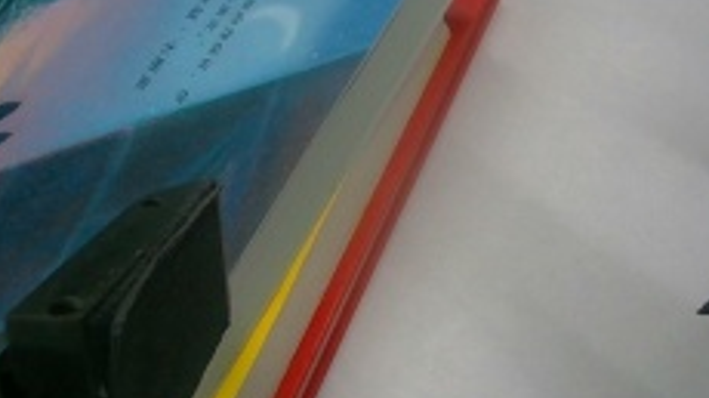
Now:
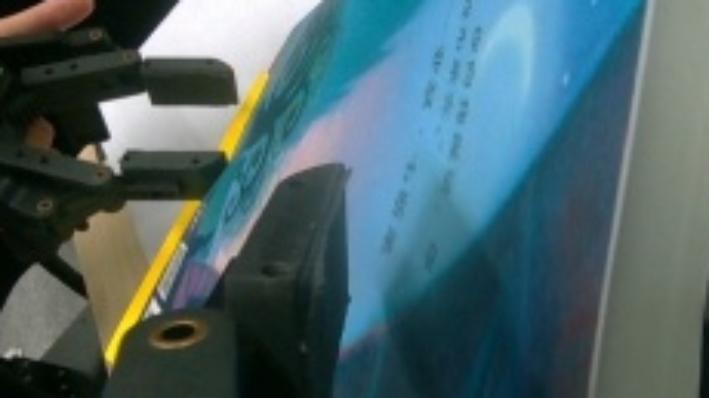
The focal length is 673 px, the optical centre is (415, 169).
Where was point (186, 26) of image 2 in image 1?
out of view
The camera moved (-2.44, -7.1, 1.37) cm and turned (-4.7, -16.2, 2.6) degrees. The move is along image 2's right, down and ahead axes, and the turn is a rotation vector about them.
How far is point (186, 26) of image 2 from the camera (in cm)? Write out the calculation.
Match in image 1: out of view, so can't triangulate
Estimated depth ≈ 43.9 cm
